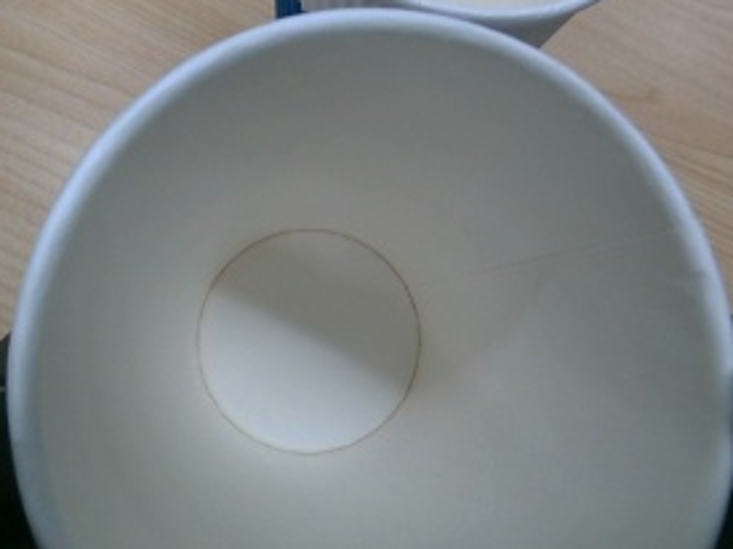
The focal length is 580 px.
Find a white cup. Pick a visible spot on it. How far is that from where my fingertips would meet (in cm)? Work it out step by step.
Where the fingertips would meet: at (359, 294), depth ≈ 11.2 cm
White cup: at (371, 369), depth ≈ 13.6 cm
Ahead = object depth - fingertip depth = 13.6 - 11.2 = 2.4 cm
Right of the fingertips ≈ 0.5 cm
Down from the fingertips ≈ 1.9 cm
Straight-line distance = √(ahead² + right² + down²) = √(2.4² + 0.5² + 1.9²) = 3.1 cm
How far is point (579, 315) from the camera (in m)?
0.08
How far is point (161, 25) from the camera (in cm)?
19.8
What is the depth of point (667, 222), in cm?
6.9
